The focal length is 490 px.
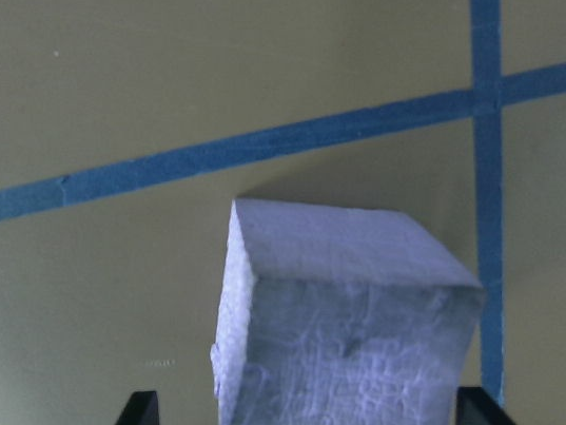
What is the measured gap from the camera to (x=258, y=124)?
16.0cm

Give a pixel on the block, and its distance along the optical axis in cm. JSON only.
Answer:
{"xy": [347, 350], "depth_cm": 12.1}

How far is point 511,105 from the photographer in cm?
16.9

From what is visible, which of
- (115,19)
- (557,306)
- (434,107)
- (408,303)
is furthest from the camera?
(557,306)

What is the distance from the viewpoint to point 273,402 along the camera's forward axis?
12.4 cm

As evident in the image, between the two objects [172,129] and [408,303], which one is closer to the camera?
[408,303]

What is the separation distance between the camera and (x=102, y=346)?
179 mm

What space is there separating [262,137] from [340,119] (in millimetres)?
27

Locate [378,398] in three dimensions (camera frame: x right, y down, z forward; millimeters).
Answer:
(25, 49, 127)

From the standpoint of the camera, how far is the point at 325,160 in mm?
167

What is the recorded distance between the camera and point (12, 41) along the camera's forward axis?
0.464 ft

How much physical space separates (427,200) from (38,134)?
13.3 cm

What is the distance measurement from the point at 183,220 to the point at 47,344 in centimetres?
7.0

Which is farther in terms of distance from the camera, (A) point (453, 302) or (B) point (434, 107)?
(B) point (434, 107)

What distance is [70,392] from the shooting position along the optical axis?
184mm

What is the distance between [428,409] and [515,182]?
0.303ft

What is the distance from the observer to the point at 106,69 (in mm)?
147

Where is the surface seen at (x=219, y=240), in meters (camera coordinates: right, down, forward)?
(-0.022, 0.010, 0.171)
